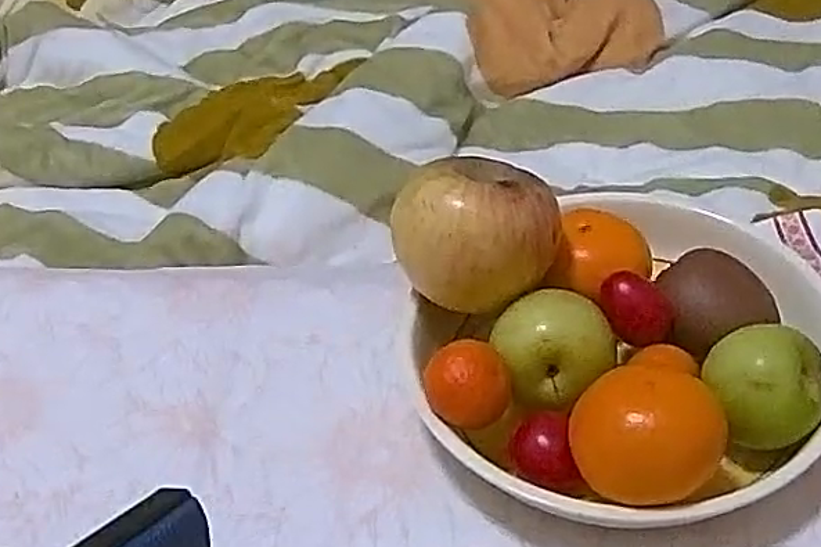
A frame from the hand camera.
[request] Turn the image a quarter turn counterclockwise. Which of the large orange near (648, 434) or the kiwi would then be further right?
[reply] The large orange
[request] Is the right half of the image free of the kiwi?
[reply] No
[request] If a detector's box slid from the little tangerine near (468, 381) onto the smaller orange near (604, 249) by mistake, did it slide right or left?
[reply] Right
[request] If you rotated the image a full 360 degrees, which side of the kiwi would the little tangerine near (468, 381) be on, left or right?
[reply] Left
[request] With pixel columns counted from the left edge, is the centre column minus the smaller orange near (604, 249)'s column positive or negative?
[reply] Negative
